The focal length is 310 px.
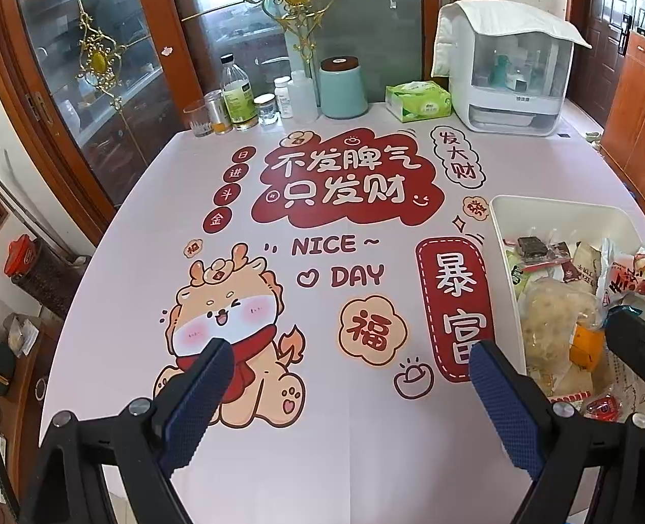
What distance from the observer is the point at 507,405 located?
0.074 m

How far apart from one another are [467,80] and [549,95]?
19.8 cm

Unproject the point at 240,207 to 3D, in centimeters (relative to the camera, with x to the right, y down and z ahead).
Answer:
(-14.5, -9.5, 53.2)

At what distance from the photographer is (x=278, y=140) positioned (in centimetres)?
65.4

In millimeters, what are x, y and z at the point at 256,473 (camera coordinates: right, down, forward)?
(-75, 224, 274)

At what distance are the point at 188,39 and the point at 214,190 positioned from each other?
0.453 metres

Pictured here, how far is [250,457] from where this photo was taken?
286 mm

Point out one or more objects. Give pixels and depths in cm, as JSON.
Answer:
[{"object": "white covered appliance", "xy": [508, 81], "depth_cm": 46.9}, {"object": "teal canister", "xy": [344, 88], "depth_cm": 61.2}, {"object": "green tissue pack", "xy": [419, 101], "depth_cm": 59.3}, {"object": "bin", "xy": [554, 210], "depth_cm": 33.2}]

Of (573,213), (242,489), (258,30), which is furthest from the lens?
(258,30)

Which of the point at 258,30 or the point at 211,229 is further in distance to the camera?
the point at 258,30

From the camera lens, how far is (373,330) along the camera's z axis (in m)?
0.357

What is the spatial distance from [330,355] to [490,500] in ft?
0.806

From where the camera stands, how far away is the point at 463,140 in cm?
56.7

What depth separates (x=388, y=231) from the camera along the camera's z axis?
44.6cm

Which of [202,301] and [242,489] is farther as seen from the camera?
[202,301]

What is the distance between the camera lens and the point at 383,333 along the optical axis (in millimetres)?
353

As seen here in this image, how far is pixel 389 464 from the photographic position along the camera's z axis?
26.2cm

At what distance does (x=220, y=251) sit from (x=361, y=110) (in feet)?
1.500
